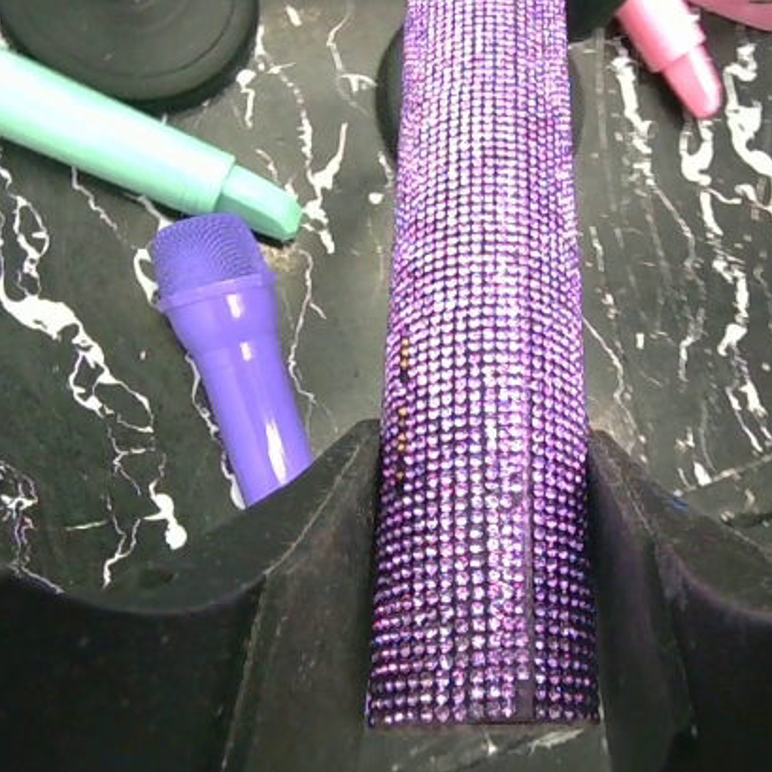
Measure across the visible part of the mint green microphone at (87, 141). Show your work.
Real size ~ 3.2 cm
Endpoints: (75, 168), (109, 98)
Size in the image = sqrt((109 - 75)**2 + (168 - 98)**2) = 78 px
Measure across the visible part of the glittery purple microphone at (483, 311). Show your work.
Real size ~ 3.6 cm
Endpoints: (389, 311), (580, 311)
Size in the image = 580 - 389 = 191 px
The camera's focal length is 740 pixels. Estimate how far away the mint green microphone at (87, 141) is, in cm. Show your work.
Distance from the camera = focal length * real size / size in the image = 740 * 3.2 / 78 = 30.4 cm
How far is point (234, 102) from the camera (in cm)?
34.7
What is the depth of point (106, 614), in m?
0.033
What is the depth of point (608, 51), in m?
0.411
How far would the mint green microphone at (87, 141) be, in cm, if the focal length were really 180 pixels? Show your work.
Distance from the camera = focal length * real size / size in the image = 180 * 3.2 / 78 = 7.4 cm
